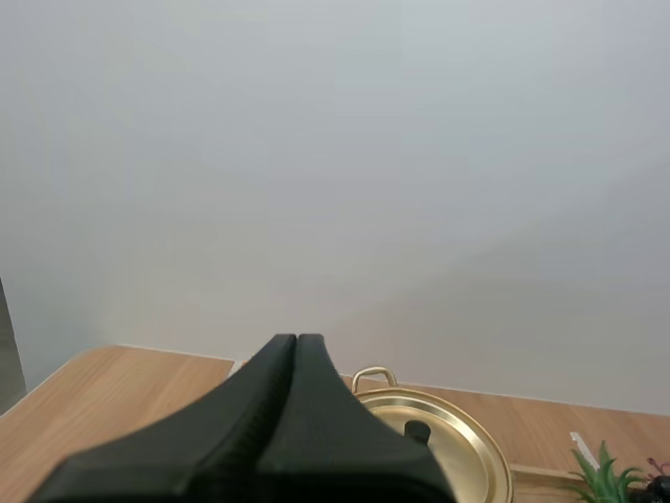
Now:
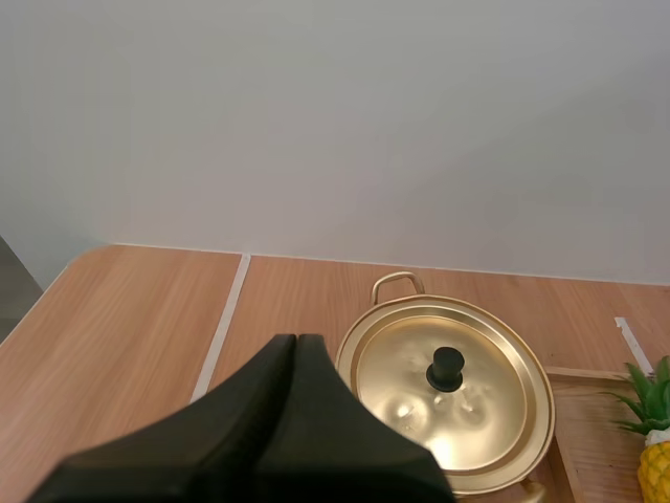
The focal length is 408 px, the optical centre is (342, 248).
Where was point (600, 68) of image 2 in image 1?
[520, 220]
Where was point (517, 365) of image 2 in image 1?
[479, 449]
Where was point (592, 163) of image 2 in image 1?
[527, 291]
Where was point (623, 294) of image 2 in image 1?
[576, 414]
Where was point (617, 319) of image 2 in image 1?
[572, 433]
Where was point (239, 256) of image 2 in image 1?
[231, 362]
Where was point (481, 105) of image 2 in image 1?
[439, 240]
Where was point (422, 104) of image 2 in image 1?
[396, 237]
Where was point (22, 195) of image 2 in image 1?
[52, 292]
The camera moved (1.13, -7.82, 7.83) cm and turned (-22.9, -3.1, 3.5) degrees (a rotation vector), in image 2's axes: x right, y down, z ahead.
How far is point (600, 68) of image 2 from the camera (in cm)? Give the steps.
In image 1: (520, 220)
Lens distortion: small
With the camera's turn undone = (520, 220) rotated by (22.9, 3.1, -3.5) degrees = (564, 24)
Parallax in y = 24 - 68 = -44 px
Pixels from centre = 24 - 248 = -224 px
Depth = (focal length · move down - pixels from centre · move ahead) / parallax = (408 · (-7.82) - (-224) · 7.83) / (-44) = (-3190.56 - (-1753.92)) / (-44) = -1436.64 / (-44) = 32.7 cm
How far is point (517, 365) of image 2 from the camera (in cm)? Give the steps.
In image 1: (479, 449)
Lens distortion: small
With the camera's turn undone = (479, 449) rotated by (22.9, 3.1, -3.5) degrees = (496, 265)
Parallax in y = 265 - 365 = -100 px
Pixels from centre = 265 - 248 = 17 px
Depth = (focal length · move down - pixels from centre · move ahead) / parallax = (408 · (-7.82) - 17 · 7.83) / (-100) = (-3190.56 - 133.11) / (-100) = -3323.67 / (-100) = 33.2 cm
